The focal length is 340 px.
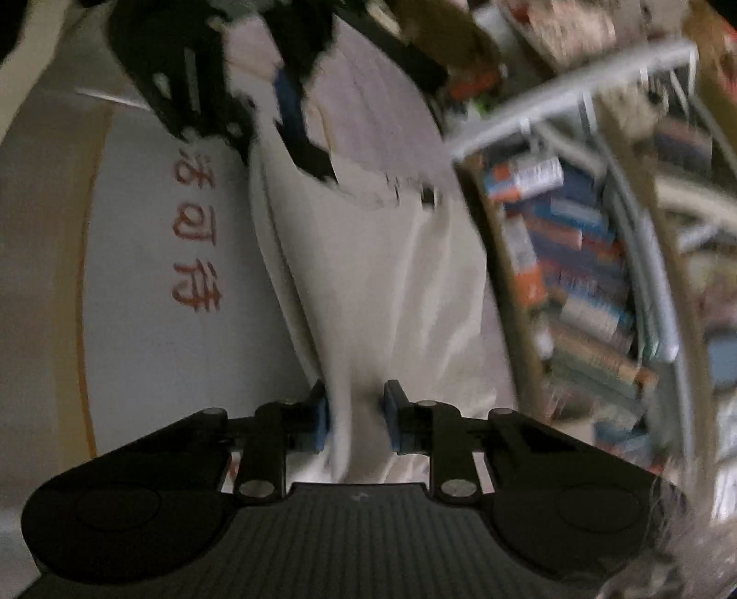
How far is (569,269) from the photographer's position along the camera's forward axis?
523 millimetres

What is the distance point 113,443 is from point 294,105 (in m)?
0.202

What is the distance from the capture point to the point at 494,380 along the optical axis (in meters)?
0.440

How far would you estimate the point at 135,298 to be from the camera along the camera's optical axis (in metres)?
0.129

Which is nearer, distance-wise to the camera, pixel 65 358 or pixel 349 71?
pixel 65 358

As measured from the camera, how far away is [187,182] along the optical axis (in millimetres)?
166

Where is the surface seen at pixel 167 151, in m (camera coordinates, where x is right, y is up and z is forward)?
(-0.106, 0.088, 0.159)

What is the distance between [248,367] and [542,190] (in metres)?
0.616

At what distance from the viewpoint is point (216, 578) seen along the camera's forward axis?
33mm

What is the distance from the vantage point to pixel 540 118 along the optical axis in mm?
531

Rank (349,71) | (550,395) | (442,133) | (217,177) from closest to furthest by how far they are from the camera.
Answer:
(217,177), (349,71), (550,395), (442,133)

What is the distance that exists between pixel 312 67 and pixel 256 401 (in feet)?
0.608

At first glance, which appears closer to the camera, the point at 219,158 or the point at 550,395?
the point at 219,158

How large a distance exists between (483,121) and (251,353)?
0.606 m

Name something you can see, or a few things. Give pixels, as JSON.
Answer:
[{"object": "shirt", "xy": [382, 276]}]

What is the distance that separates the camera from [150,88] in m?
0.098

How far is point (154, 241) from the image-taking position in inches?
5.63

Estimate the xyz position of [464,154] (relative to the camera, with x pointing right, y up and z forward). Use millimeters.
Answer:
(210, 297, 602)
